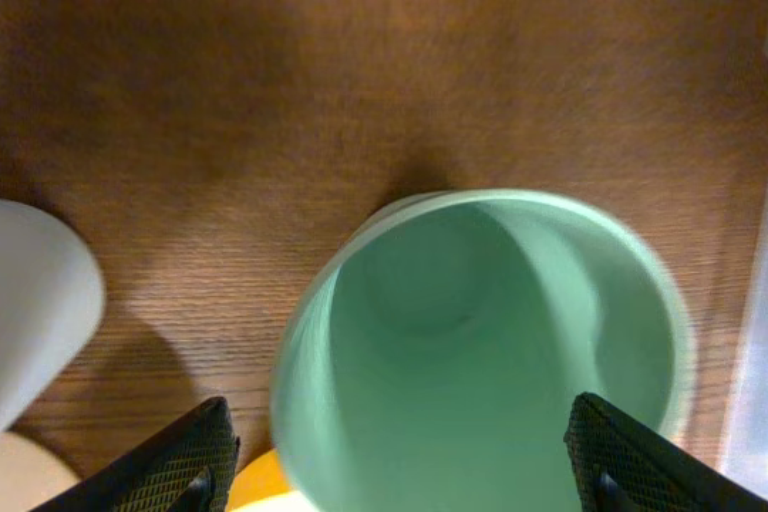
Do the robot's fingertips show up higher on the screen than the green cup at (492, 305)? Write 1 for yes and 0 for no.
0
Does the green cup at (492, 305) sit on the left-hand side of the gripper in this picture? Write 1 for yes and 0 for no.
0
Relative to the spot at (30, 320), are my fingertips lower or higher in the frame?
lower
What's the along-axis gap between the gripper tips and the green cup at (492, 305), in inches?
2.6
